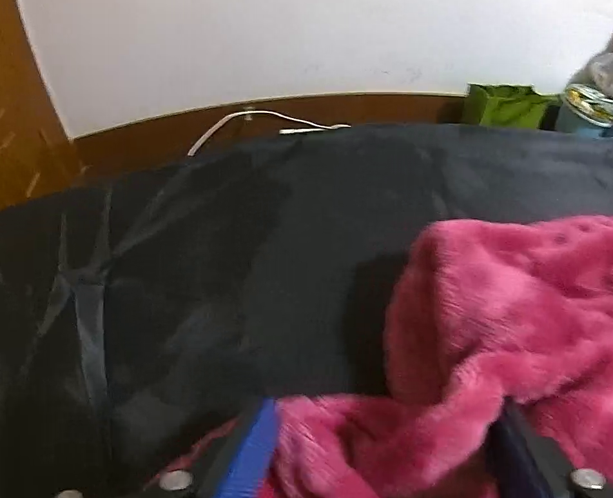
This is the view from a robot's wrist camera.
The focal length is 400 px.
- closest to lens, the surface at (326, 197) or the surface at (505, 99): the surface at (326, 197)
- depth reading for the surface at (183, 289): 19.5 centimetres
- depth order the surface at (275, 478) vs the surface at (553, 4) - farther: the surface at (553, 4)
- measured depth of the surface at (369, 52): 125.8 centimetres
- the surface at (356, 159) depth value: 24.1 centimetres
